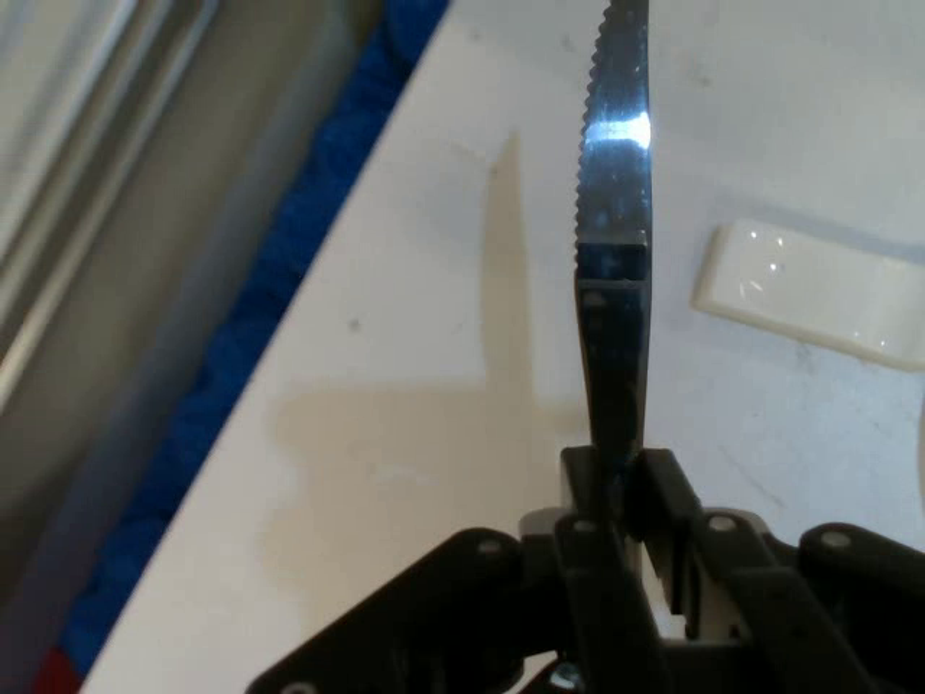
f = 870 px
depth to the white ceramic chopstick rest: 29.3 centimeters
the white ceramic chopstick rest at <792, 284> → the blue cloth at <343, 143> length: 33.2 centimeters
